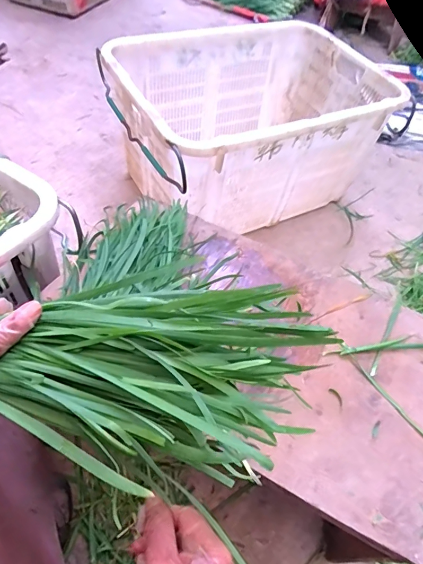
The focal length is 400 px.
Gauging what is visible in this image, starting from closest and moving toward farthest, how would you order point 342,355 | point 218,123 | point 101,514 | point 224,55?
point 342,355
point 101,514
point 224,55
point 218,123

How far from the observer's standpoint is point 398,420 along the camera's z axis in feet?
1.779

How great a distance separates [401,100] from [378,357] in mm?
659

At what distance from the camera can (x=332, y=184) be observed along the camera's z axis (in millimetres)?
1080

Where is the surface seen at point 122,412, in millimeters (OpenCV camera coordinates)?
(-62, 91, 278)

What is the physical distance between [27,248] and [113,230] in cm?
14.9

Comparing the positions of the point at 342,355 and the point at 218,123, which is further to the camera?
the point at 218,123

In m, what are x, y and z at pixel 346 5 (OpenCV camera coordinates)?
(0.566, -1.160, 1.664)

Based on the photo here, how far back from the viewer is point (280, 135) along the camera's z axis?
2.660 feet

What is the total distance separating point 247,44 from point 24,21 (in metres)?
1.158

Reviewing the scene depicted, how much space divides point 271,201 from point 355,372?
54.1cm

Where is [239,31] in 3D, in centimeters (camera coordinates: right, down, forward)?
(7.5, -66.2, 104.8)

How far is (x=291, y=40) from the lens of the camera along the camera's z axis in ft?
3.641

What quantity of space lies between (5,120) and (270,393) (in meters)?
1.240

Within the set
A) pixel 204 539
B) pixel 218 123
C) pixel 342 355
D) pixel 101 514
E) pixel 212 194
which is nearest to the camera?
pixel 204 539

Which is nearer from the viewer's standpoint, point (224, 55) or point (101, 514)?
point (101, 514)

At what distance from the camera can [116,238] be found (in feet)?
2.224

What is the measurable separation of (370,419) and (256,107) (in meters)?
1.013

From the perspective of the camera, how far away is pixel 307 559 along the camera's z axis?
2.144 feet

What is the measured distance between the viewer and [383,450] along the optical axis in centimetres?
52.2

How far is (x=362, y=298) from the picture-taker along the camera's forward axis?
0.660m

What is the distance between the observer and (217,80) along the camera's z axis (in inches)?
43.95

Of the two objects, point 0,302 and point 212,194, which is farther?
point 212,194
